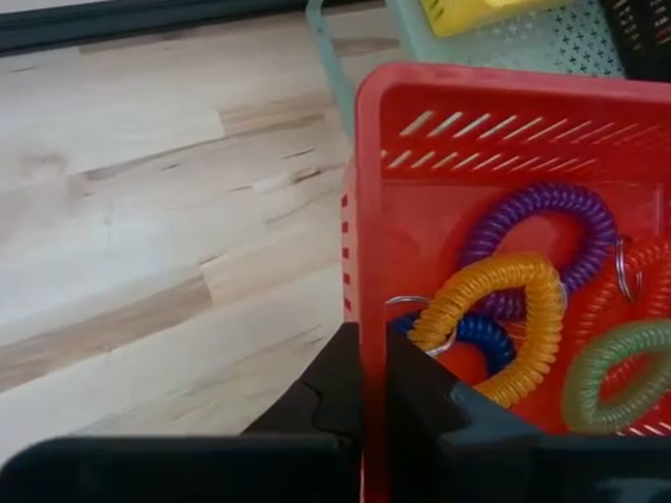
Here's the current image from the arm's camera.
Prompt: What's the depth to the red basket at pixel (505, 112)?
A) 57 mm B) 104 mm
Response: B

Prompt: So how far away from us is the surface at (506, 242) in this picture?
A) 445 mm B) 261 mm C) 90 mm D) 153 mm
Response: D

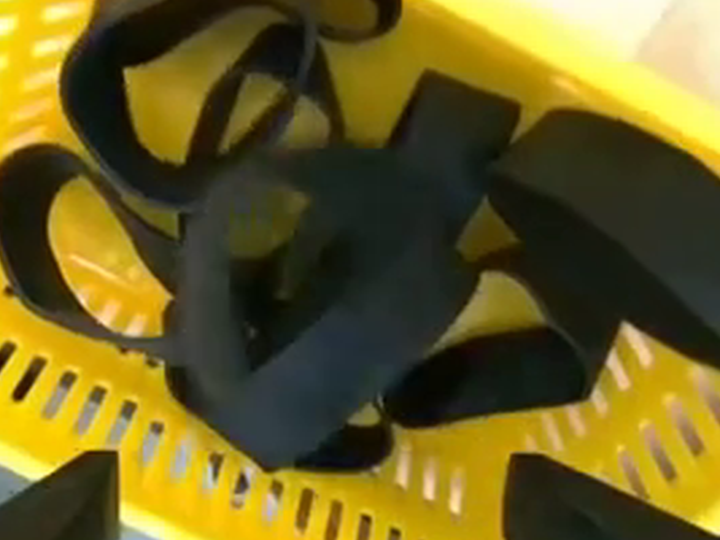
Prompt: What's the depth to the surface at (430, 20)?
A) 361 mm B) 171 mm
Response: B

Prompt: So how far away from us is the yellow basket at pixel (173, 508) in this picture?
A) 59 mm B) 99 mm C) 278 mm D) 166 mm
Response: D

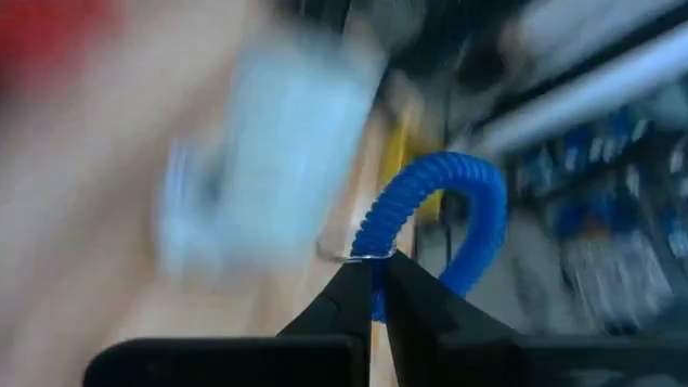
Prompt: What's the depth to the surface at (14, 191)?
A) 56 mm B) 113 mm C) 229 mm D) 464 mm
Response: C

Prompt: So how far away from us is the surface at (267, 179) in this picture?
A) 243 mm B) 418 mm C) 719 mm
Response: A

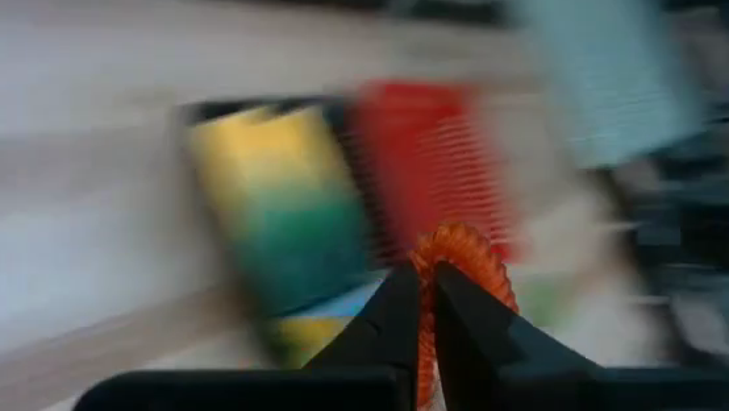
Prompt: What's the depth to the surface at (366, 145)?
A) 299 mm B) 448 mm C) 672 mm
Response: A

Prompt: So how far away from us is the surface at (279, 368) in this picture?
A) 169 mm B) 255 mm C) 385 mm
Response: B

